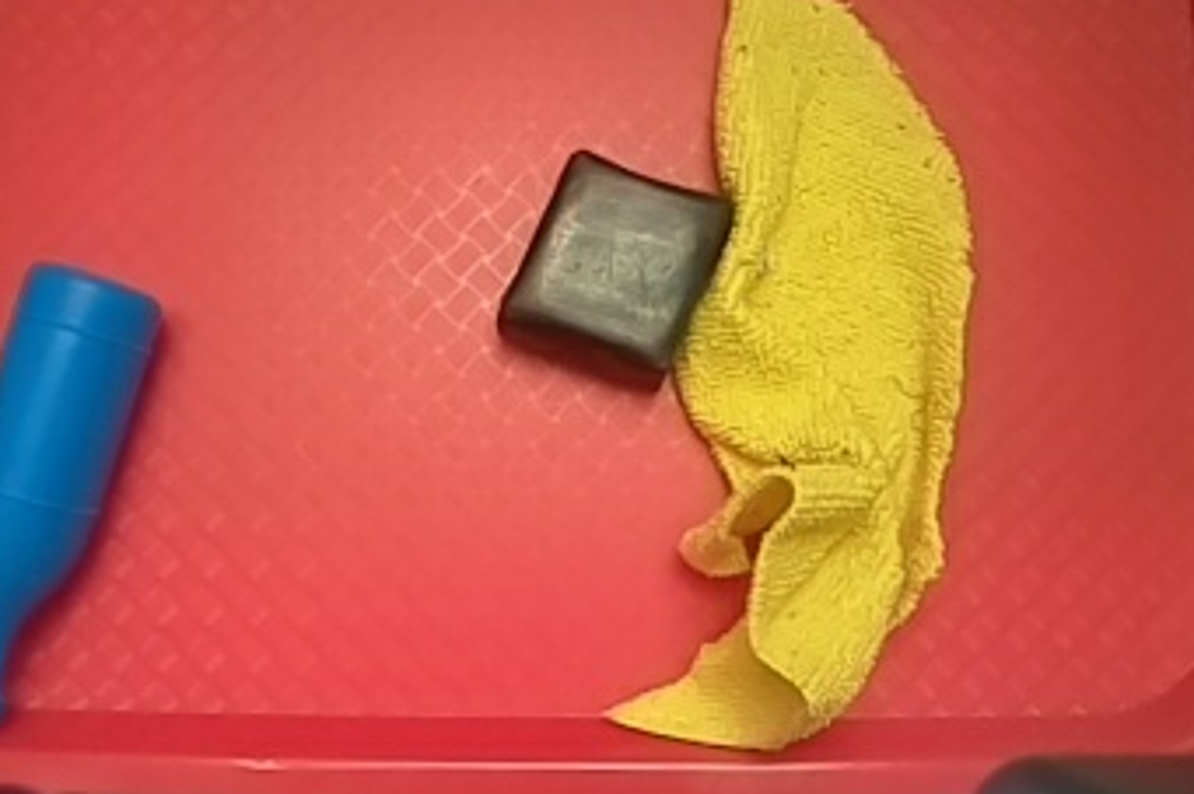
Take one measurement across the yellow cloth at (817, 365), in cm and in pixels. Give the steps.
True size ≈ 19.2 cm
Edges: (760, 750), (868, 31)
Size in the image = √((868 − 760)² + (750 − 31)²) = 727 px
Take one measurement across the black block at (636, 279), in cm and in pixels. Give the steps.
True size ≈ 4.4 cm
Edges: (534, 235), (694, 305)
Size in the image = √((694 − 534)² + (305 − 235)²) = 175 px
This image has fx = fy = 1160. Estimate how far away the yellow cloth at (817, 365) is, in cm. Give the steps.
Distance = focal length × true size ÷ size in the image = 1160 × 19.2 ÷ 727 = 30.6 cm
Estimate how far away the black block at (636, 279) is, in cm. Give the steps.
Distance = focal length × true size ÷ size in the image = 1160 × 4.4 ÷ 175 = 29.2 cm
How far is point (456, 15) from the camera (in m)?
0.31
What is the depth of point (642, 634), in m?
0.30
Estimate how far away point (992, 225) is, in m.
0.30
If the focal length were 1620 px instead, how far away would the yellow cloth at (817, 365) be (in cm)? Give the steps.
Distance = focal length × true size ÷ size in the image = 1620 × 19.2 ÷ 727 = 42.8 cm
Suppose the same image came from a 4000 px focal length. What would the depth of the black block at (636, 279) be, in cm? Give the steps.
Distance = focal length × true size ÷ size in the image = 4000 × 4.4 ÷ 175 = 100.6 cm
